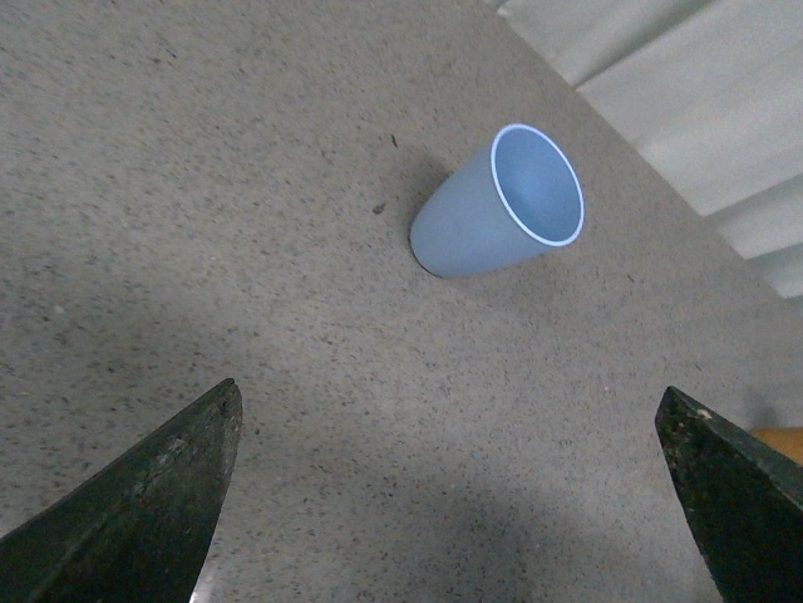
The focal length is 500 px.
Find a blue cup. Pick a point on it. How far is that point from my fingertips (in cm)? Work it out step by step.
Where the fingertips would meet: pixel (450, 399), depth ≈ 10.2 cm
Blue cup: pixel (469, 222), depth ≈ 29.8 cm
Forward = object depth − fingertip depth = 29.8 − 10.2 = 19.6 cm
Right of the fingertips ≈ 3.1 cm
Down from the fingertips ≈ -6.9 cm
Total distance = √(forward² + right² + down²) = √(19.6² + 3.1² + (-6.9)²) = 21.0 cm
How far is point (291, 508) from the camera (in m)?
0.27
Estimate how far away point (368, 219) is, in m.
0.35
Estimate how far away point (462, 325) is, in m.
0.37
